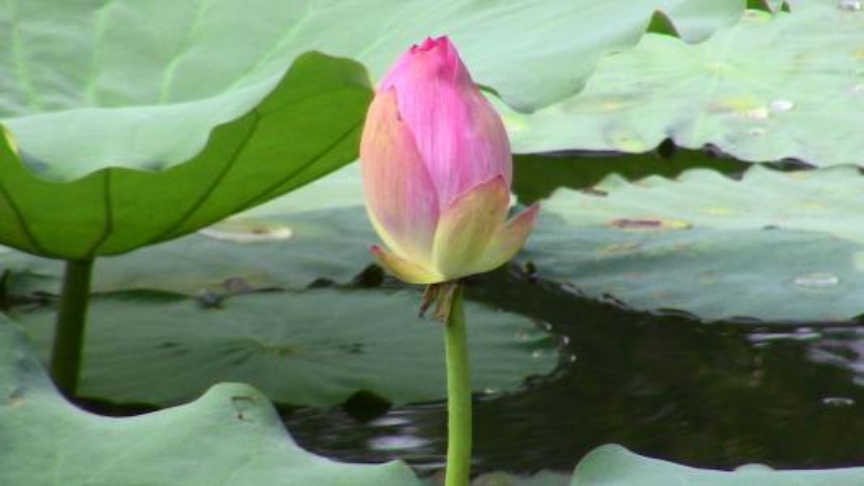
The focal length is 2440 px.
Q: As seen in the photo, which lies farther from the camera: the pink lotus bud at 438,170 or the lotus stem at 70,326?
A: the lotus stem
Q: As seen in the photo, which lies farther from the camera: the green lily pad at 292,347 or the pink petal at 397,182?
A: the green lily pad
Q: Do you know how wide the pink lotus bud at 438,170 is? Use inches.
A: 2.6 in
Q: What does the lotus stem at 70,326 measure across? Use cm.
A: 1.6 cm
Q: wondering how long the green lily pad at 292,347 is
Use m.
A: 0.327 m
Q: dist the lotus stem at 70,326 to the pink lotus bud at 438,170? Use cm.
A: 45.6 cm
